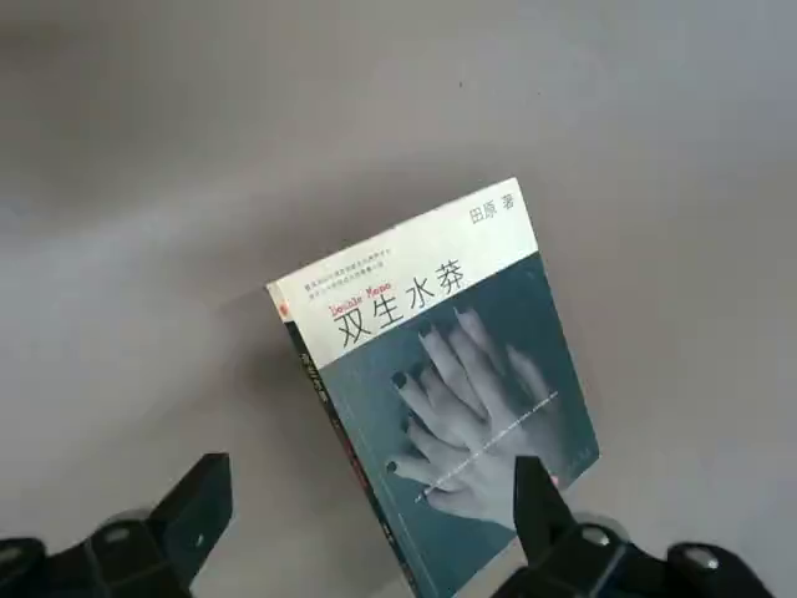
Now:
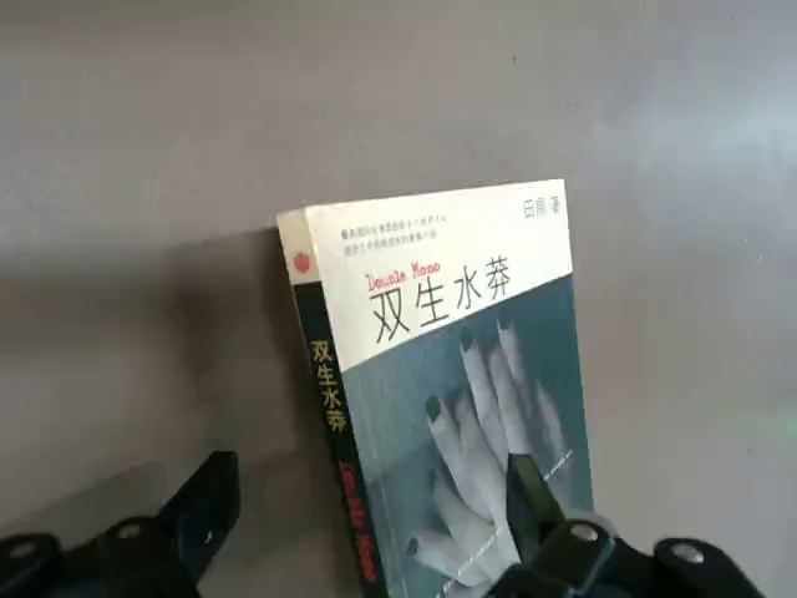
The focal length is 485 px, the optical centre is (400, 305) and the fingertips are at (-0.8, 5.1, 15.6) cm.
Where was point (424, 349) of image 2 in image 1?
[385, 342]
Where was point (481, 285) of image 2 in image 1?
[433, 287]
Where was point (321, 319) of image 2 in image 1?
[301, 341]
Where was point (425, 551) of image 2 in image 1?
[403, 468]
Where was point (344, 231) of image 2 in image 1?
[307, 285]
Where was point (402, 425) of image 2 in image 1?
[373, 394]
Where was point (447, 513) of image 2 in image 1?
[422, 445]
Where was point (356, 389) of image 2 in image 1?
[331, 377]
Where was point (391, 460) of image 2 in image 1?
[366, 416]
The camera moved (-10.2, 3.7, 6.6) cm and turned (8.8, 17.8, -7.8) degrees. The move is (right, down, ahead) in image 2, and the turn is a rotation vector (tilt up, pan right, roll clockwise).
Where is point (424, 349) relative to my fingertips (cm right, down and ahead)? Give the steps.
Match in image 1: (385, 342)
Lens distortion: small
Corrected for the turn = (385, 342) rotated by (-8.8, -17.8, 7.8) degrees = (214, 410)
Disparity in x = 214 - 424 = -210 px
Pixels from centre = 214 - 400 = -186 px
Depth = (focal length * move right - pixels from centre * move ahead) / disparity = (485 * (-10.2) - (-186) * 6.6) / (-210) = (-4947 - (-1227.6)) / (-210) = -3719.4 / (-210) = 17.7 cm
Right of the camera = (x - centre x) * depth / focal length = (424 - 400) * 17.7 / 485 = 0.9 cm
Down from the camera = (y - centre y) * depth / focal length = (349 - 305) * 17.7 / 485 = 1.6 cm
Offset = (right, down, depth) - fingertips = (0.9, 1.6, 17.7) - (-0.8, 5.1, 15.6) = (1.7, -3.5, 2.1) cm
If I closed now, would that point be between the fingertips? no
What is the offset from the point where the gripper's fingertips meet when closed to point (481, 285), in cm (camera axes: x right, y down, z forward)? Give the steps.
Match in image 1: (433, 287)
Lens distortion: small
Corrected for the turn = (433, 287) rotated by (-8.8, -17.8, 7.8) degrees = (277, 357)
Disparity in x = 277 - 481 = -204 px
Pixels from centre = 277 - 400 = -123 px
Depth = (focal length * move right - pixels from centre * move ahead) / disparity = (485 * (-10.2) - (-123) * 6.6) / (-204) = (-4947 - (-811.8)) / (-204) = -4135.2 / (-204) = 20.3 cm
Right of the camera = (x - centre x) * depth / focal length = (481 - 400) * 20.3 / 485 = 3.4 cm
Down from the camera = (y - centre y) * depth / focal length = (285 - 305) * 20.3 / 485 = -0.8 cm
Offset = (right, down, depth) - fingertips = (3.4, -0.8, 20.3) - (-0.8, 5.1, 15.6) = (4.2, -5.9, 4.7) cm
If I closed now, would that point be between the fingertips? no
